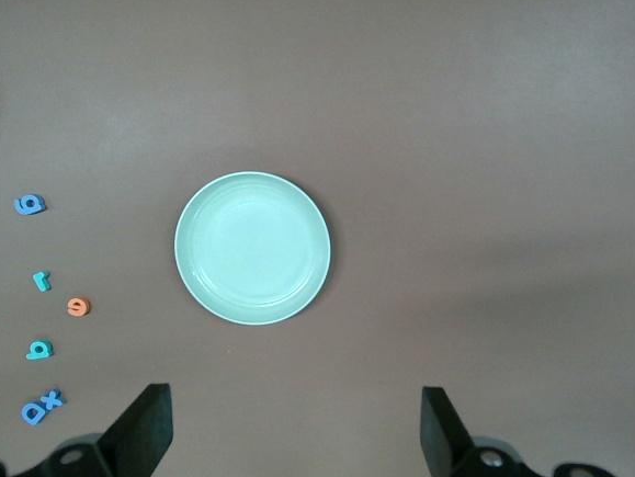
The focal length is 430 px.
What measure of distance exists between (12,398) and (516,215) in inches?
29.51

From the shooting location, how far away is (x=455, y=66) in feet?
1.708

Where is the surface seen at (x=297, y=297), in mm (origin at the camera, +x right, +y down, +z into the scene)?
(-26, 78, 561)

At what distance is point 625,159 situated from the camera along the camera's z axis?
0.532 metres

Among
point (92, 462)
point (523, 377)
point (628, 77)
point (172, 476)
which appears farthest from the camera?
point (172, 476)

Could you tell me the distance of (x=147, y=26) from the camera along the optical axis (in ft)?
1.724

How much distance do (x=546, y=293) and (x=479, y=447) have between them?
529 mm

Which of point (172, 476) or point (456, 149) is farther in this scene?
point (172, 476)

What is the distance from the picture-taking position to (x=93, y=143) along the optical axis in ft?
1.809

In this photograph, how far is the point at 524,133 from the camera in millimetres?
531

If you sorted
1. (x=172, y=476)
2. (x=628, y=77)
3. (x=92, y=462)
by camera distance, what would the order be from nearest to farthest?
1. (x=92, y=462)
2. (x=628, y=77)
3. (x=172, y=476)

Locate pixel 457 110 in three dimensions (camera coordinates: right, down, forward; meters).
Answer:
(0.177, -0.162, 0.529)

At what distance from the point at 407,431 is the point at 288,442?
0.566ft

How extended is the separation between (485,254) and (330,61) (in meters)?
0.319

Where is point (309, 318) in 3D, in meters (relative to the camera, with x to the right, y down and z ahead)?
(-0.010, 0.110, 0.581)

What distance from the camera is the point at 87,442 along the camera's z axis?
4.54 inches

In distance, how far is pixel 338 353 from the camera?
1.929 ft

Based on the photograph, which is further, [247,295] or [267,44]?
[247,295]

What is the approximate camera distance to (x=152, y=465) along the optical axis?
0.132 m

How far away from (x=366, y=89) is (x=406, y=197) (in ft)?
0.477

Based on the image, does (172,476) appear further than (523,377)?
Yes

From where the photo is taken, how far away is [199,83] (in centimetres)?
53.5

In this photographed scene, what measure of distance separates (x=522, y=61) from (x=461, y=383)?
43.2cm
